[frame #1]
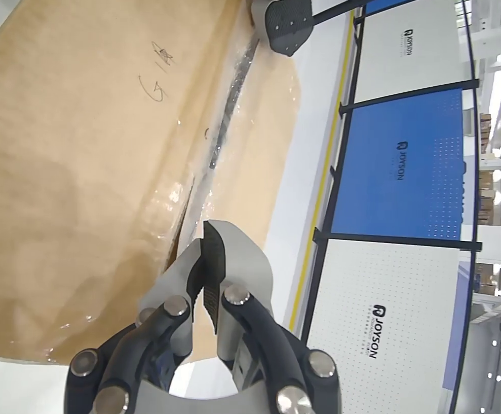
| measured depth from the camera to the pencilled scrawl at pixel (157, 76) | 0.14 m |
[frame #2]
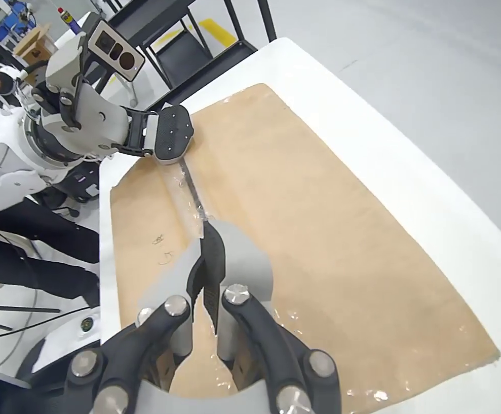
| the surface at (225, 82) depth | 0.62 m |
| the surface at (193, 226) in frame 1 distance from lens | 0.17 m |
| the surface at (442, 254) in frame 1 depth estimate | 1.97 m |
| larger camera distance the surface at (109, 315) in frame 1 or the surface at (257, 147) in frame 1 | the surface at (257, 147) in frame 1 |
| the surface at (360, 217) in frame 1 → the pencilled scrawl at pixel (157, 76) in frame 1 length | 2.35 m |
